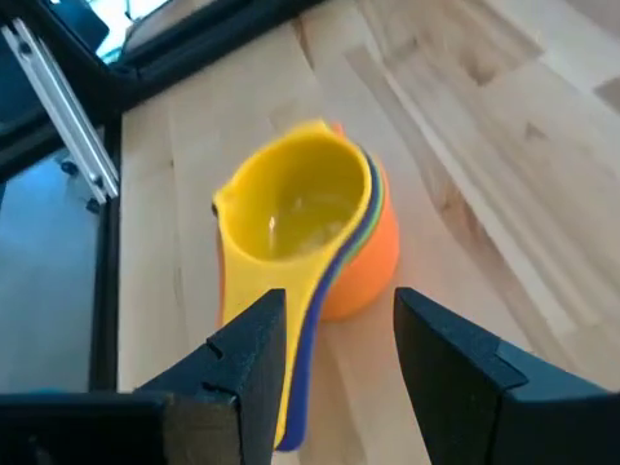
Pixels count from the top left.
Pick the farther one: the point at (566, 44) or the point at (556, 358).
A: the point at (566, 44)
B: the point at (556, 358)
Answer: A
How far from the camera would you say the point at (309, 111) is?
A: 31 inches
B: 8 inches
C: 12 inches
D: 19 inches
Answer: C
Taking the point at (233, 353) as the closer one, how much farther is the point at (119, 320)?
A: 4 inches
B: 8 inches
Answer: B
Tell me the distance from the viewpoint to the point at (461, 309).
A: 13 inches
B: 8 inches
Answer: B
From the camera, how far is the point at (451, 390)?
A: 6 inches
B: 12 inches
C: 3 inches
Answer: C
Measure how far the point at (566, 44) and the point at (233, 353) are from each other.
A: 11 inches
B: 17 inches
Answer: A
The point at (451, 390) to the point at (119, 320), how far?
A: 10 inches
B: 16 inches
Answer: A
